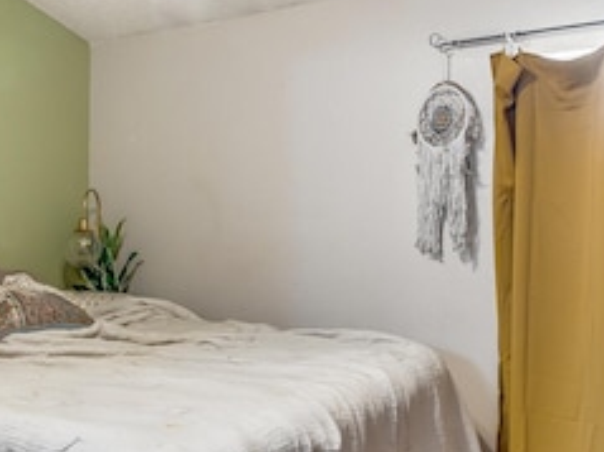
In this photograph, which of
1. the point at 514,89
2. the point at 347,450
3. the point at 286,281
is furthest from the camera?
the point at 286,281

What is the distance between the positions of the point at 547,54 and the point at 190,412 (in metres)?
2.03

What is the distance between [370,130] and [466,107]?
404 mm

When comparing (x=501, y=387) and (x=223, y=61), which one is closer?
(x=501, y=387)

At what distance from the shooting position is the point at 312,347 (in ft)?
8.75

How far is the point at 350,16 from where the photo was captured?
334 cm

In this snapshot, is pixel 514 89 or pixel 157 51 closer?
pixel 514 89

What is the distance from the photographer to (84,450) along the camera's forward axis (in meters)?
1.43

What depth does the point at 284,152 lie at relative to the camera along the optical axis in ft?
11.4

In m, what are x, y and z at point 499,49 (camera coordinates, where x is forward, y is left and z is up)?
(3.06, -0.72, 0.68)

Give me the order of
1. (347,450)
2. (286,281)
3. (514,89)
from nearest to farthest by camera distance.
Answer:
(347,450) < (514,89) < (286,281)

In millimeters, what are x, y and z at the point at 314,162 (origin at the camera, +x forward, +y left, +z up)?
(3406, -30, 285)

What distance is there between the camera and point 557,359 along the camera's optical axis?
9.33 feet

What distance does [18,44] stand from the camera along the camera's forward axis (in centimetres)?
358

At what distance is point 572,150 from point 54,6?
2508 mm

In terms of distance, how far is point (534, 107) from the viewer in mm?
2882

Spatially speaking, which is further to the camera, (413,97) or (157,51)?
(157,51)

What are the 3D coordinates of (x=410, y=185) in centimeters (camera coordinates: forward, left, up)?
(321, -41, 17)

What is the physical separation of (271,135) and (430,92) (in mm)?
750

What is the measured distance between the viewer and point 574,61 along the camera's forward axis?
2.82 metres

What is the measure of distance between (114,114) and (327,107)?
1.30 meters

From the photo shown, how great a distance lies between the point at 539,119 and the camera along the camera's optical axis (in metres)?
2.87

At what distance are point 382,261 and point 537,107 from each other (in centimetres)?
85
